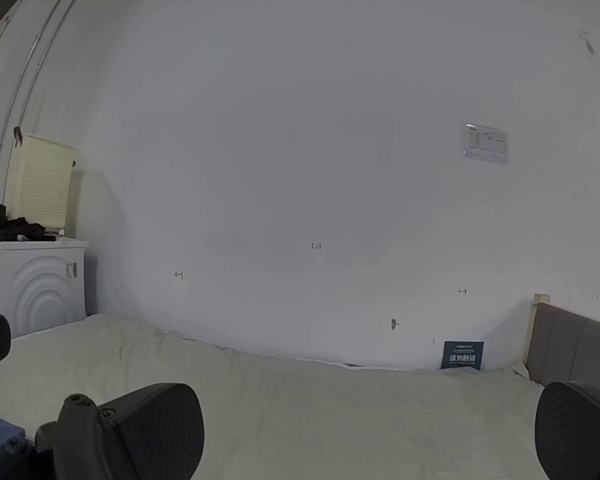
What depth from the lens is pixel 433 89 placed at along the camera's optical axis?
1078mm

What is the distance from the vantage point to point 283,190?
3.988ft

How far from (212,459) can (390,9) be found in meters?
1.807

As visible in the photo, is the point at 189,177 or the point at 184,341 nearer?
the point at 184,341

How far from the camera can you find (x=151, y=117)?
140.6cm

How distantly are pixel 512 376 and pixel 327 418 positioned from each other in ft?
2.431

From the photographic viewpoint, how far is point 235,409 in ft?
2.352

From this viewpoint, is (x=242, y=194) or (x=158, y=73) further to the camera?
(x=158, y=73)

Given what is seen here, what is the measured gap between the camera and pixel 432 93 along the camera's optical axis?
3.539 feet

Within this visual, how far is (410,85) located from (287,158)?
2.030 feet

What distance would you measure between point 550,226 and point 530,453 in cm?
96.3

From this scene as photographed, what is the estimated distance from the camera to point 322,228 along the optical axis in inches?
46.18

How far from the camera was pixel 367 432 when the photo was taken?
2.063 feet

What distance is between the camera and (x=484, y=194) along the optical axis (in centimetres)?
102.3

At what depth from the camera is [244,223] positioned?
1.251 meters

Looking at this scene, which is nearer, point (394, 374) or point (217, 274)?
point (394, 374)

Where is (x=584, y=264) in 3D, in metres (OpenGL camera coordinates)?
(1.254, -0.116, -0.889)

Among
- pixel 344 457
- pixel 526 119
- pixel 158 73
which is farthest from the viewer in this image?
pixel 158 73

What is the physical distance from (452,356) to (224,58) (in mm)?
1752

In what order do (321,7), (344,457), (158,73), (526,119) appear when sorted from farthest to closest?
(158,73)
(321,7)
(526,119)
(344,457)

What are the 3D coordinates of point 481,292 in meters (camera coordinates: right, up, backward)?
(0.716, -0.218, -1.016)

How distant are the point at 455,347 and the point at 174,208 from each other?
1381mm

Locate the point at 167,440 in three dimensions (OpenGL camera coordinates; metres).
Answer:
(-0.042, -0.057, -0.070)
